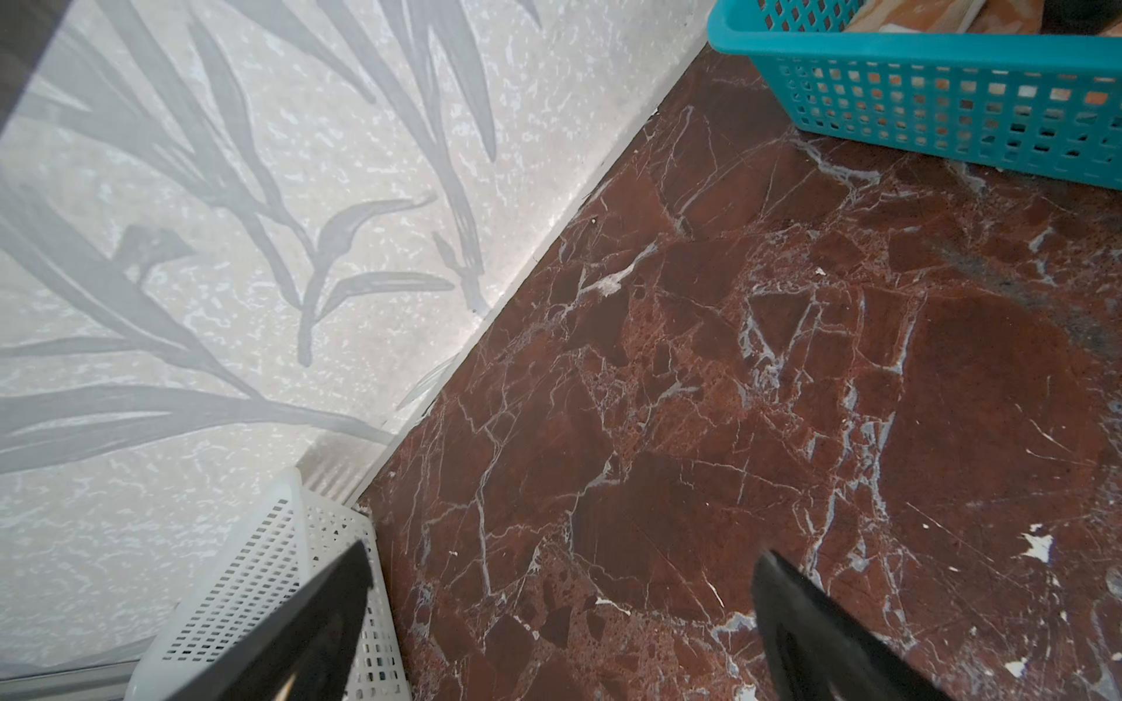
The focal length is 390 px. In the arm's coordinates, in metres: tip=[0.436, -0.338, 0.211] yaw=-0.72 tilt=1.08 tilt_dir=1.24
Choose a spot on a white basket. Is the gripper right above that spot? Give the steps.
White basket: at (298, 529)
Spot straight below the gripper: (743, 573)
Offset right in the image ≈ -0.337 m
Offset up in the image ≈ 0.033 m
Image right, in the arm's axes = (cos(yaw), sin(yaw)) = (cos(-0.72), sin(-0.72)) = (0.752, -0.659)
Image up, in the arm's axes = (-sin(yaw), cos(yaw)) = (0.659, 0.752)
Move = offset right × image right + offset up × image up = -0.337 × (0.752, -0.659) + 0.033 × (0.659, 0.752) = (-0.232, 0.247) m
Goal = tip + move = (0.436, -0.338) + (-0.232, 0.247) = (0.204, -0.091) m
Length of the move = √((-0.232)² + 0.247²) = 0.339 m
Lined up (within 0.02 m)? 0.339 ≥ 0.02, so no
